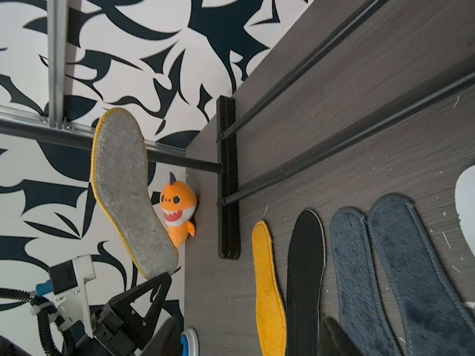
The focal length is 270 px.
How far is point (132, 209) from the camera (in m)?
0.40
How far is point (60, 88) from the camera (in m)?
0.67
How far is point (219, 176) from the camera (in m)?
0.64
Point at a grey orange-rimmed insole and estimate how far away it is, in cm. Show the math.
Location: (128, 194)
Endpoints: (103, 115), (152, 277)
Apparent size = √((152 − 103)² + (277 − 115)²) = 169 px
Actual size ≈ 22.6 cm
Distance from the camera = focal length × actual size / apparent size = 270 × 22.6 / 169 = 36.1 cm
